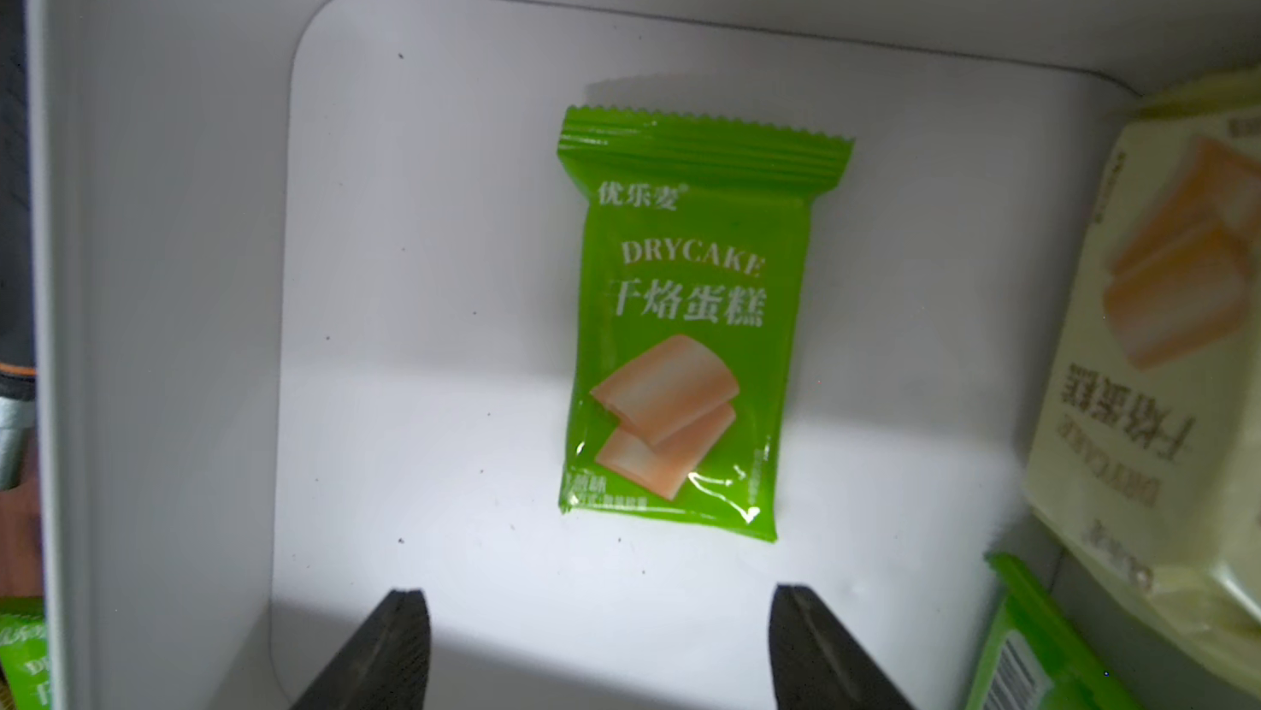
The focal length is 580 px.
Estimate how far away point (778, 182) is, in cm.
11.3
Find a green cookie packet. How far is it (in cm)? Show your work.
Location: (676, 326)
Endpoints: (650, 517), (709, 116)
Size in pixels = sqrt((709 - 650)**2 + (517 - 116)**2) = 405 px
Physical size ~ 7.9 cm
Distance = focal length * physical size / size in pixels = 580 * 7.9 / 405 = 11.3 cm
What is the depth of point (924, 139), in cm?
11.9
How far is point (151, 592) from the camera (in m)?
0.116
